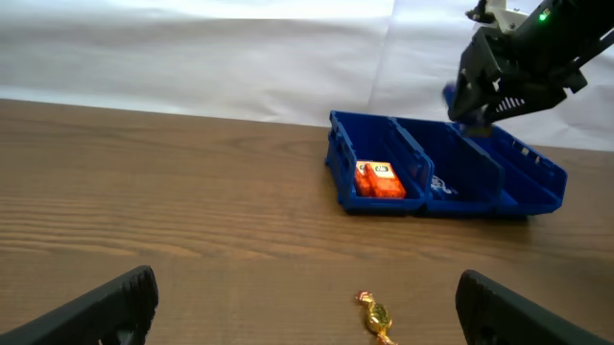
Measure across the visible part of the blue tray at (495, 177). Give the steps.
True span ≈ 30.8 cm
Opposite edges: (326, 160), (565, 184)
Span in pixels = √((565 - 326)² + (184 - 160)²) = 240 px
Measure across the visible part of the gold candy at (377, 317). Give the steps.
True span ≈ 2.3 cm
Opposite edges: (366, 323), (389, 313)
Span in pixels = √((389 - 366)² + (323 - 313)²) = 25 px
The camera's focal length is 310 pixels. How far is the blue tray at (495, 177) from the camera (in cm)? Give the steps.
Depth = focal length · true span / span in pixels = 310 · 30.8 / 240 = 39.8 cm
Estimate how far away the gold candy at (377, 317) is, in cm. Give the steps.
Depth = focal length · true span / span in pixels = 310 · 2.3 / 25 = 28.5 cm
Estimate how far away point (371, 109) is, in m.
0.59
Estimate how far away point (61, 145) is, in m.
0.44
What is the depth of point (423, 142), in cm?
50.0
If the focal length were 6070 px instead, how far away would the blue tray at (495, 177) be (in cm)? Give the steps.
Depth = focal length · true span / span in pixels = 6070 · 30.8 / 240 = 779.0 cm
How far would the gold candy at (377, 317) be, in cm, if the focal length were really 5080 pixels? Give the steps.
Depth = focal length · true span / span in pixels = 5080 · 2.3 / 25 = 467.4 cm
